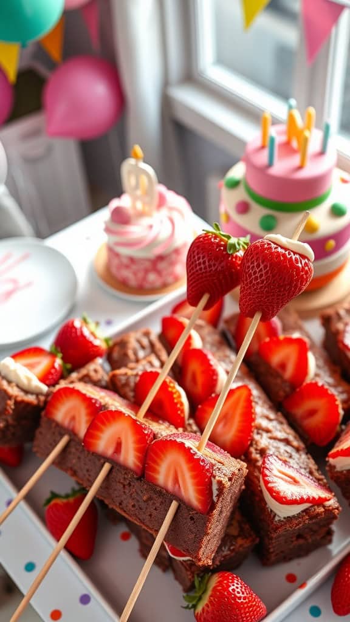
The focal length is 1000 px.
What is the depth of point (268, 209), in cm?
83.9
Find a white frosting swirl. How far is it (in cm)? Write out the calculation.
Pixel: (151, 227)
Edge pixels: (107, 238), (192, 215)
Apparent size = √((192 − 107)² + (238 − 215)²) = 88 px
True size ≈ 7.6 cm
Depth = focal length × true size / apparent size = 1000 × 7.6 / 88 = 86.4 cm
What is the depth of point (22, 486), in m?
0.79
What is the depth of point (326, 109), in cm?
99.5
